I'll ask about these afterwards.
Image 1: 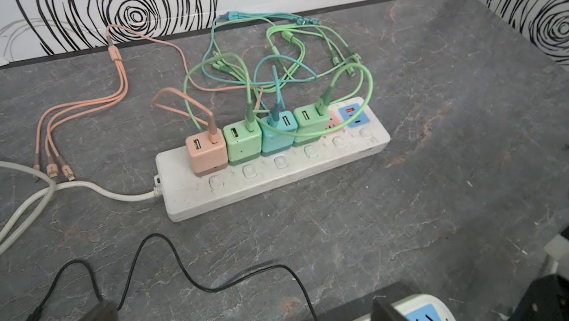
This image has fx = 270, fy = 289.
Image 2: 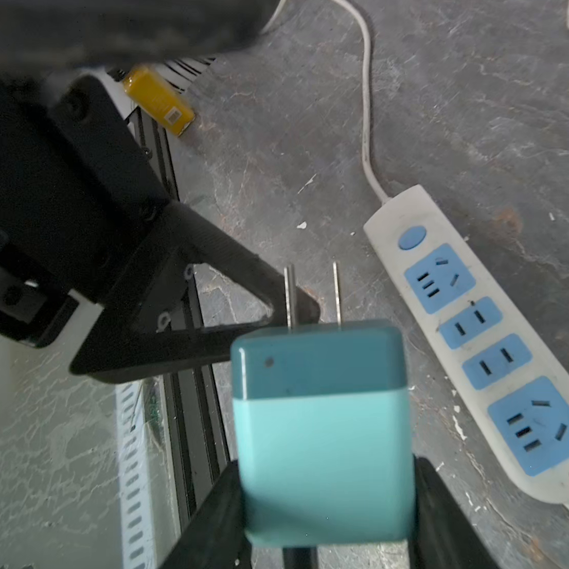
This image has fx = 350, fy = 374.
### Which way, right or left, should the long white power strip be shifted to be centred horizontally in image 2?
left

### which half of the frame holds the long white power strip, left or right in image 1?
left

